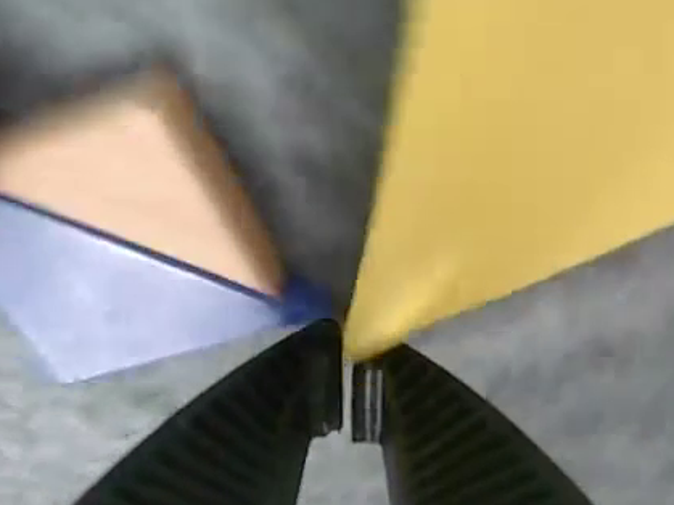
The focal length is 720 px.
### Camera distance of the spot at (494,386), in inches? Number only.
5.1

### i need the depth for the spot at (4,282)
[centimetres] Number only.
11.5

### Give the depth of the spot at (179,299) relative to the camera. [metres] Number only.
0.114

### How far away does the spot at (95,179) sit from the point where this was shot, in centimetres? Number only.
10.0

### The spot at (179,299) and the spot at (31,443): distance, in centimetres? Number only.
6.1

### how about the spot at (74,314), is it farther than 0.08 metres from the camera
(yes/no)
yes

